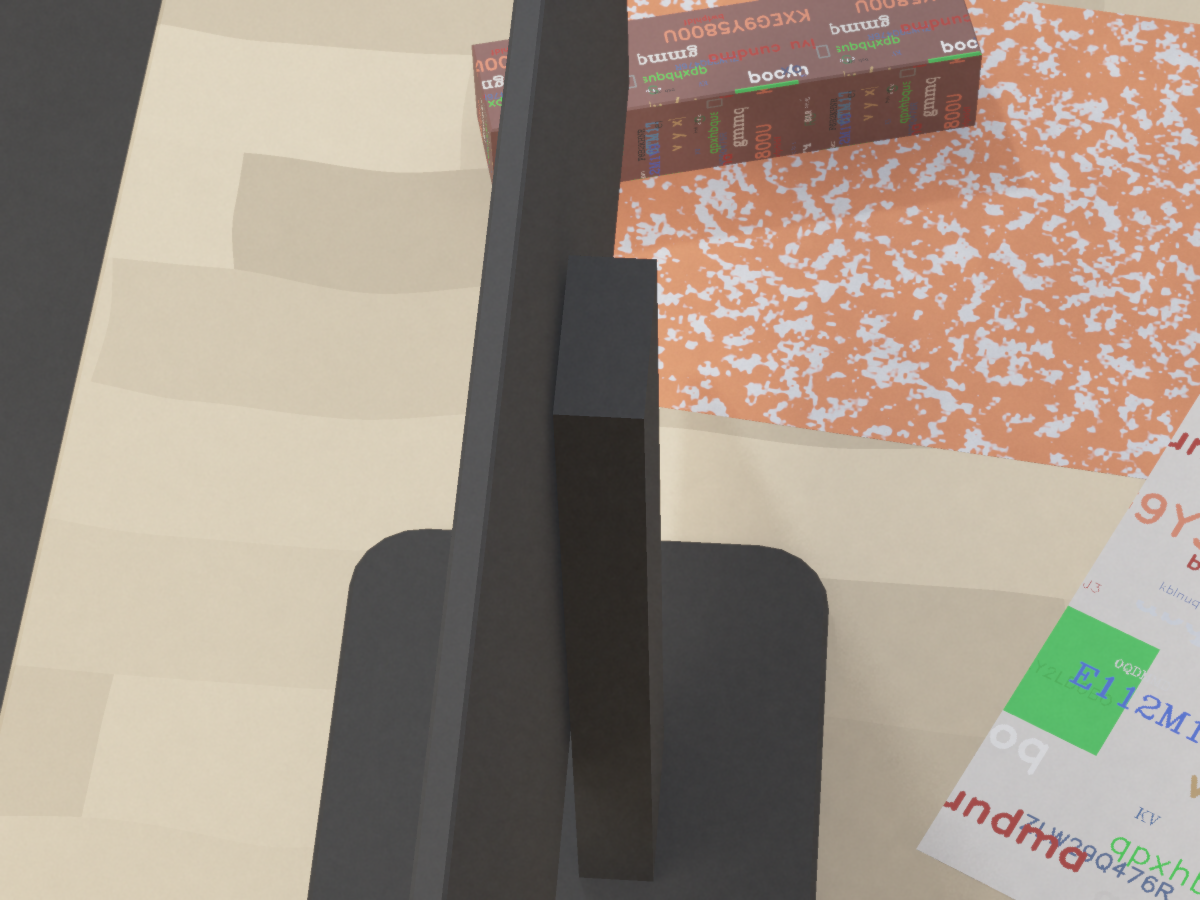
Query: Between point <355, 648> and point <886, 134>, what's the distance, in meters? Roughly is fine. Answer in a sentence.
Result: That's roughly 0.3 meters.
Query: Does the camera see the box at <777, 80> from a shorter distance than point <129, 58>?
Result: yes
Query: In this picture, how far from the camera is point <356, 442>, in meters? Roughly is fine. Answer in a sentence.
Result: It's about 1.3 meters away.
Query: Depth reading at point <617, 155>, in meters? Roughly is fine. Tell me briefly.
Result: Somewhere near 1.3 meters.
Query: Are the camera and point <1073, 875> less than 2 meters apart?
Result: yes
